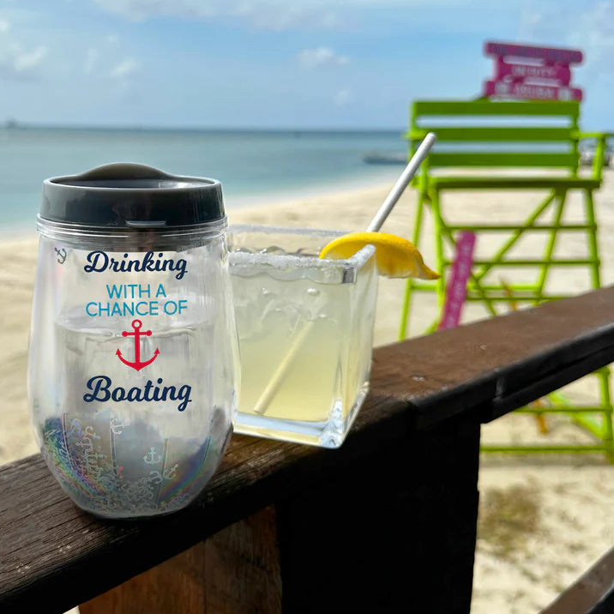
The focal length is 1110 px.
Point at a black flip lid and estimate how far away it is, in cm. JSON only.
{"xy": [131, 197], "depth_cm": 36.4}
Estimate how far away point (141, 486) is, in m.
0.38
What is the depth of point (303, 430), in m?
0.46
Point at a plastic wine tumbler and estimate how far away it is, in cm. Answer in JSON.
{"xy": [131, 339], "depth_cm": 36.7}
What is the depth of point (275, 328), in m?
0.49
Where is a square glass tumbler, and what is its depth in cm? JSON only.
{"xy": [300, 332], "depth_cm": 48.3}
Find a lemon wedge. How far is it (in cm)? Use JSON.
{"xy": [385, 254], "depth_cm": 50.4}
